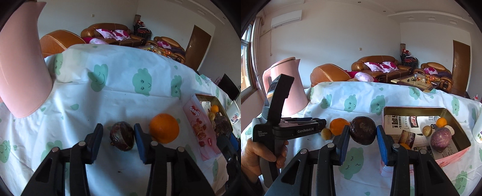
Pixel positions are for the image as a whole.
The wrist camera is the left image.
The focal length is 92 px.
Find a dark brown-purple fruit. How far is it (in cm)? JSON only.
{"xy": [122, 136], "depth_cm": 9.1}
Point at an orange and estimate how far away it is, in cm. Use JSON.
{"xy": [164, 128], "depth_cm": 10.5}
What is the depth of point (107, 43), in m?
1.071
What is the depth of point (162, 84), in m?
0.190
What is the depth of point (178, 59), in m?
2.373
